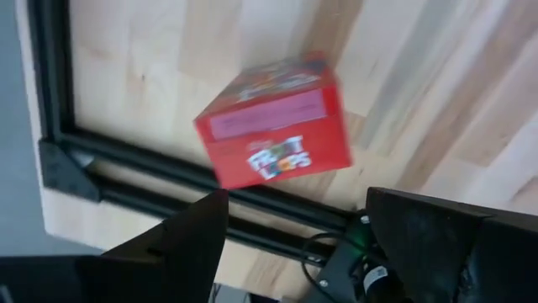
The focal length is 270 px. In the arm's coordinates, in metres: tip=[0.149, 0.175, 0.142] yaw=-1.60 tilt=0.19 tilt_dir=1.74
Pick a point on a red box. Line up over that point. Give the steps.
Red box: pixel (270, 124)
Going straight down, the gripper lands at: (302, 172)
Error right in the picture ~ -0.016 m
Error up in the picture ~ 0.025 m
Picture right, in the arm's axes = (cos(yaw), sin(yaw)) = (cos(-1.60), sin(-1.60)) = (-0.029, -1.000)
Picture up, in the arm's axes = (-sin(yaw), cos(yaw)) = (1.000, -0.029)
Move = error right * picture right + error up * picture up = -0.016 * (-0.029, -1.000) + 0.025 * (1.000, -0.029) = (0.025, 0.015) m
Target = tip + move = (0.149, 0.175) + (0.025, 0.015) = (0.174, 0.190) m
Distance to move = sqrt(0.025**2 + 0.015**2) = 0.029 m
Lined up before the move (within 0.02 m)? 0.029 >= 0.02, so no
